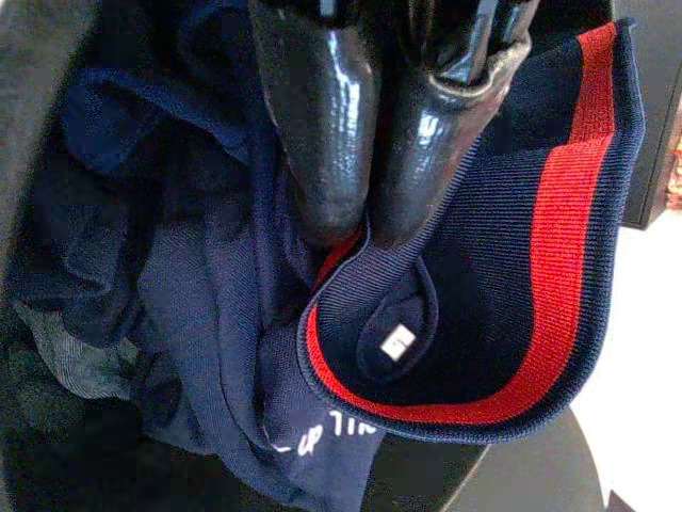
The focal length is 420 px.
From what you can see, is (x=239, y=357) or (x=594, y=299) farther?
(x=239, y=357)

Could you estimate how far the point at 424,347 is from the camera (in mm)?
128

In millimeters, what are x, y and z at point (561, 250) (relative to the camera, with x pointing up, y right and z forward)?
(2, 50, 96)

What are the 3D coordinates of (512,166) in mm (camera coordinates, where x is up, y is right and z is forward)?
(23, 43, 107)

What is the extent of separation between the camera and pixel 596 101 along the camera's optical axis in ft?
0.32

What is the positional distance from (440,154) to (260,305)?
0.237 feet

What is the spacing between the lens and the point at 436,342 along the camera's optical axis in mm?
127

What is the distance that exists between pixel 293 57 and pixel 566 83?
80 mm

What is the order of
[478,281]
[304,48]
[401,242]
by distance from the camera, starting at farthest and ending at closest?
[478,281] > [401,242] > [304,48]

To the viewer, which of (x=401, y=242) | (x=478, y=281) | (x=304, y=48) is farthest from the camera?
(x=478, y=281)

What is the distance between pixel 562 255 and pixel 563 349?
2.1 centimetres

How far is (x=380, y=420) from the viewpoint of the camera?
3.98 inches

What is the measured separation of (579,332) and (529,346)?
0.01 meters

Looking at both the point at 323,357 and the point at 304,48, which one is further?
the point at 323,357

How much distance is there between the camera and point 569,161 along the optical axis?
9.7 cm

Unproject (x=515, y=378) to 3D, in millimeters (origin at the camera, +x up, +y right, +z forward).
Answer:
(-28, 42, 102)

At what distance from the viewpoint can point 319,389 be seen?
0.10 meters

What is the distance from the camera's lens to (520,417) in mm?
95

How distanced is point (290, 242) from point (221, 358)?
40mm

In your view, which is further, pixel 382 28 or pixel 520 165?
pixel 520 165

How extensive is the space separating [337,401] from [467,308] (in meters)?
0.05

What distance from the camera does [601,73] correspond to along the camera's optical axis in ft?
0.32

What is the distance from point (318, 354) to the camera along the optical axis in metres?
0.10
